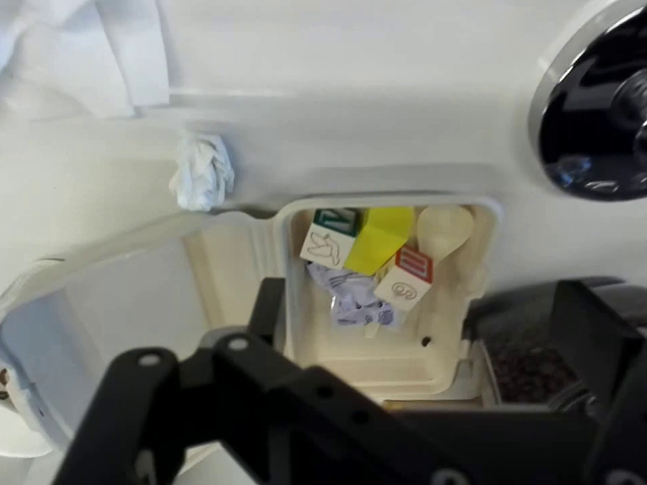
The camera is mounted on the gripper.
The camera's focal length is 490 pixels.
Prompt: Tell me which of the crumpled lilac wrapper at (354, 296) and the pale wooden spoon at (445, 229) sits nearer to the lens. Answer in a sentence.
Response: Between the crumpled lilac wrapper at (354, 296) and the pale wooden spoon at (445, 229), the one that comes first in depth is the pale wooden spoon.

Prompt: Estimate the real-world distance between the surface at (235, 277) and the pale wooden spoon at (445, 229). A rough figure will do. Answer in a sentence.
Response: The estimated distance from the pale wooden spoon at (445, 229) to the surface at (235, 277) is 15 cm.

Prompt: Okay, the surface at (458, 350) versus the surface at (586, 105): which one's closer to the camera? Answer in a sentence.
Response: Looking at the surface at (458, 350) and the surface at (586, 105), what sits nearer the lens is the surface at (586, 105).

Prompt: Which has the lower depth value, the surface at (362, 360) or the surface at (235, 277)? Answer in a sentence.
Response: For the surface at (362, 360) versus the surface at (235, 277), closer to the camera is the surface at (235, 277).

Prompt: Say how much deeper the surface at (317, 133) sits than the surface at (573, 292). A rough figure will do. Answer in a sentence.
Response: The distance from the camera to the surface at (317, 133) exceeds that to the surface at (573, 292) by 15 cm.

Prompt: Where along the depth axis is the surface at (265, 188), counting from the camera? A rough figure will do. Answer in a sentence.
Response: From where the picture was taken, the surface at (265, 188) is about 33 cm away.

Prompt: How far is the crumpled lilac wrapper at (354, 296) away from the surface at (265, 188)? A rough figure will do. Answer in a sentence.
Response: The 3D distance between the crumpled lilac wrapper at (354, 296) and the surface at (265, 188) comes to 11 cm.

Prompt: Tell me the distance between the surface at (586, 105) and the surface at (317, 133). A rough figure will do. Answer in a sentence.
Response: The 3D distance between the surface at (586, 105) and the surface at (317, 133) comes to 15 cm.

